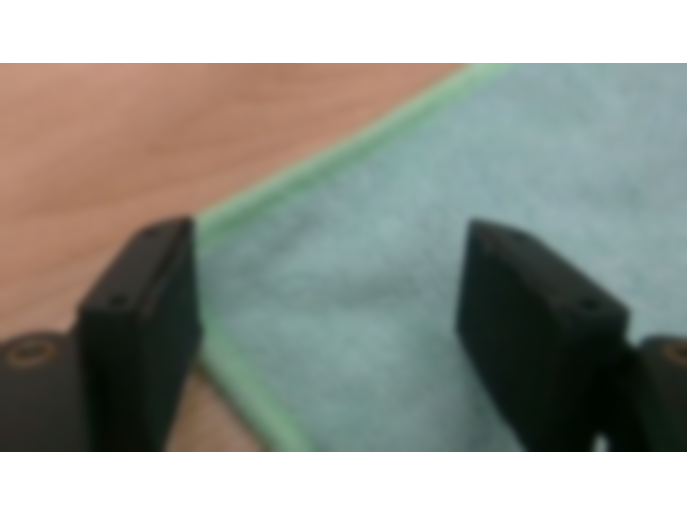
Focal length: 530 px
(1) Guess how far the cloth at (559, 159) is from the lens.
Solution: 5.7 in.
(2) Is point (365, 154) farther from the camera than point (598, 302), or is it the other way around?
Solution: Point (365, 154).
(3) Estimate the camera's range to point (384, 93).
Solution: 5.8 in.
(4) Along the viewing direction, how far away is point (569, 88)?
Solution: 6.1 in.
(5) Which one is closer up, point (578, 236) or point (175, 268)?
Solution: Point (175, 268).
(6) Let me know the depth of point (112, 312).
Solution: 2.6 in.
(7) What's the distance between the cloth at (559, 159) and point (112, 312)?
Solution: 4.8 in.
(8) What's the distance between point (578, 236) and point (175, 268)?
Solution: 4.0 in.
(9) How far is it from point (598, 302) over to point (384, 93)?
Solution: 3.5 in.
